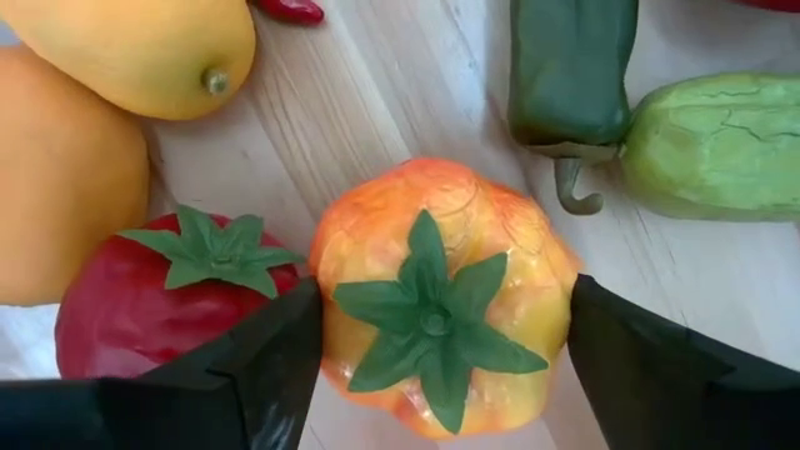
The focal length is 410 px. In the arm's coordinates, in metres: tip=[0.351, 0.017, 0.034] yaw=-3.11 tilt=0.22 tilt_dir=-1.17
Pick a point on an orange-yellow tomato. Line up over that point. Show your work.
Orange-yellow tomato: at (438, 294)
Going straight down, the gripper lands at: (446, 297)
Gap right in the image ≈ -0.002 m
Gap up in the image ≈ 0.006 m
Image right, in the arm's axes = (cos(yaw), sin(yaw)) = (cos(-3.11), sin(-3.11)) = (-1.000, -0.032)
Image up, in the arm's axes = (-sin(yaw), cos(yaw)) = (0.032, -1.000)
Move = gap right × image right + gap up × image up = -0.002 × (-1.000, -0.032) + 0.006 × (0.032, -1.000) = (0.002, -0.006) m
Target = tip + move = (0.351, 0.017) + (0.002, -0.006) = (0.353, 0.011) m
Length of the move = √(0.002² + (-0.006)²) = 0.006 m
Lined up before moving (within 0.02 m)? 0.006 < 0.02, so yes
